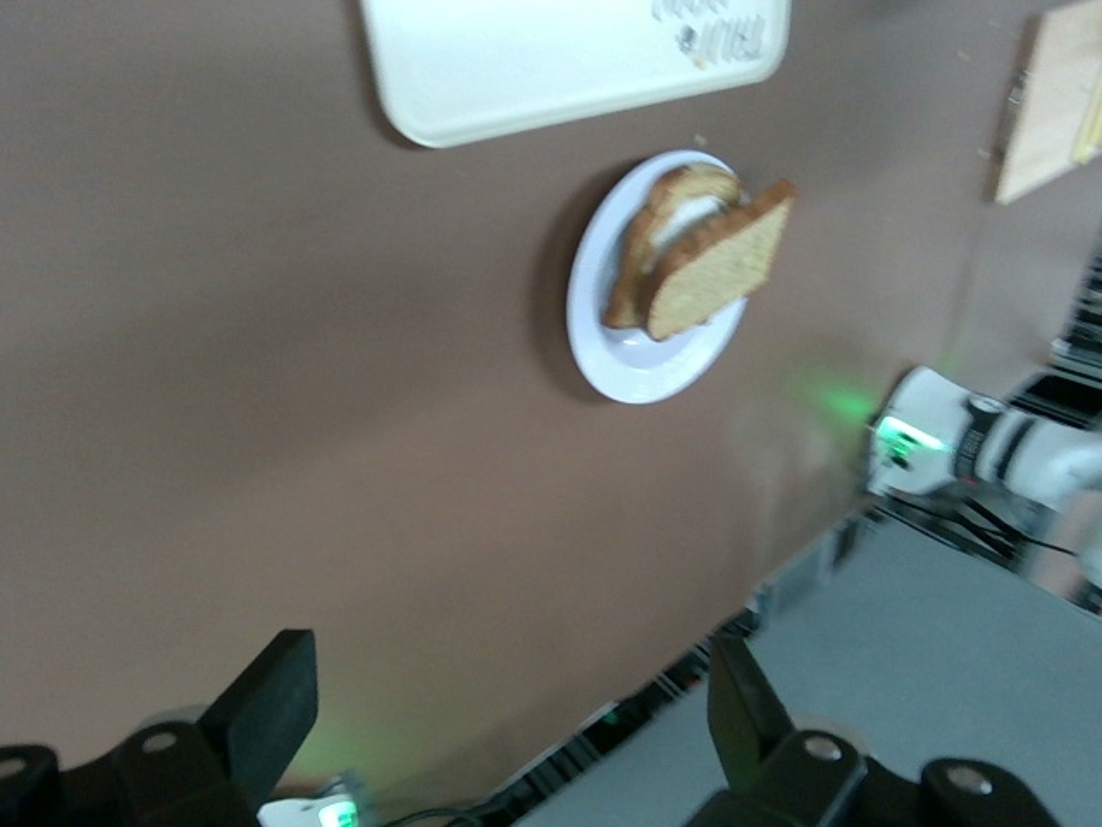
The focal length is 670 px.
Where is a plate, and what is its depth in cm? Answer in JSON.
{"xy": [632, 369], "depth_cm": 60.5}
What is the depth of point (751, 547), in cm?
93.2
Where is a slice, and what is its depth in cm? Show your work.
Pixel: (720, 262)
Edge pixels: (643, 310), (788, 217)
Apparent span = √((788 - 643)² + (310 - 217)²) = 172 px
Actual span ≈ 14.7 cm
Depth = focal length × actual span / apparent span = 670 × 14.7 / 172 = 57.3 cm
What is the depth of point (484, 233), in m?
0.489
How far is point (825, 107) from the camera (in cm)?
66.4
